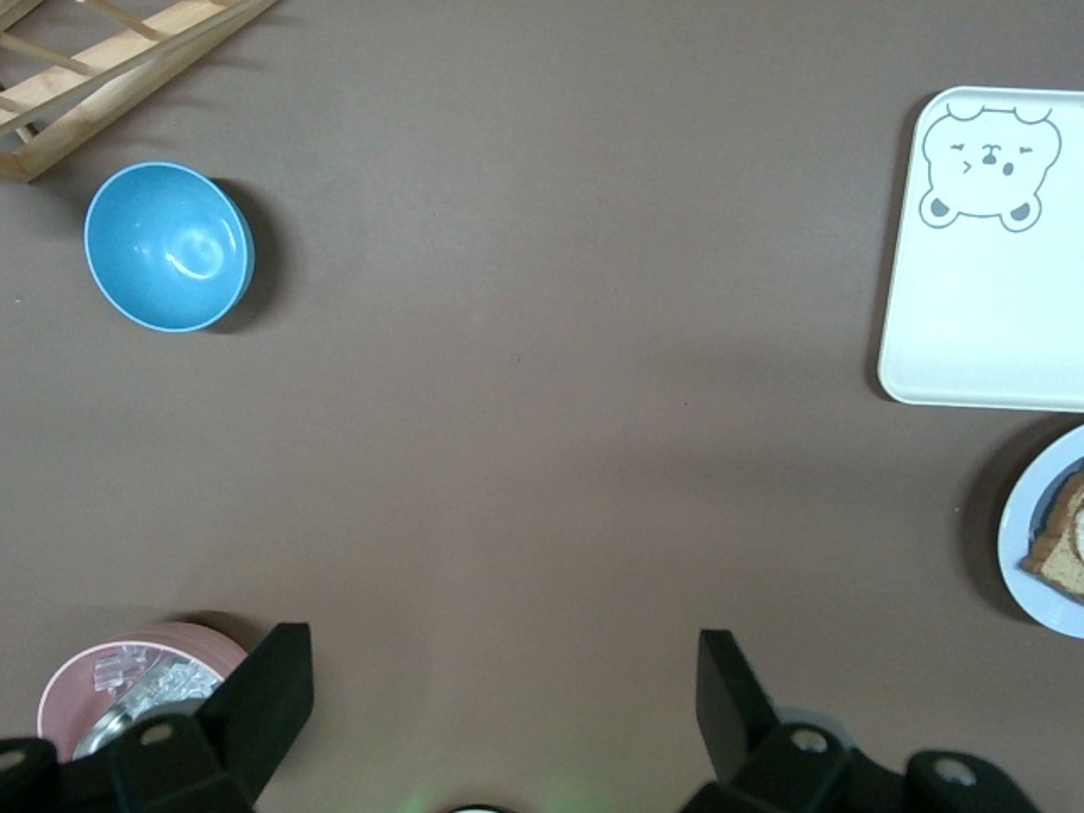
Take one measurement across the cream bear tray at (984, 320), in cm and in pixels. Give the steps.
Real size ≈ 27.1 cm
Edge pixels: (981, 88), (981, 405)
Size in pixels = 405 - 88 = 317 px
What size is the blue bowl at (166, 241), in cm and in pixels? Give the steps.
Real size ≈ 13.5 cm
Edge pixels: (112, 301), (222, 191)
Size in pixels = √((222 - 112)² + (301 - 191)²) = 156 px
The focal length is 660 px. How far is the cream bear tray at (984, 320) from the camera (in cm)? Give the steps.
Distance from the camera = focal length · real size / size in pixels = 660 · 27.1 / 317 = 56.4 cm
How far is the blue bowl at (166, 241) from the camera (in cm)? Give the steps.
Distance from the camera = focal length · real size / size in pixels = 660 · 13.5 / 156 = 57.1 cm
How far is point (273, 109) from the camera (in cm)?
55.5
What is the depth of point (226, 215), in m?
0.55
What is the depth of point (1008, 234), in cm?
56.8
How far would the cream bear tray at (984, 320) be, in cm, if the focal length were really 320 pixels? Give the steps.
Distance from the camera = focal length · real size / size in pixels = 320 · 27.1 / 317 = 27.4 cm
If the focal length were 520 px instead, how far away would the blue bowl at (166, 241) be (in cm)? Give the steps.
Distance from the camera = focal length · real size / size in pixels = 520 · 13.5 / 156 = 45.0 cm
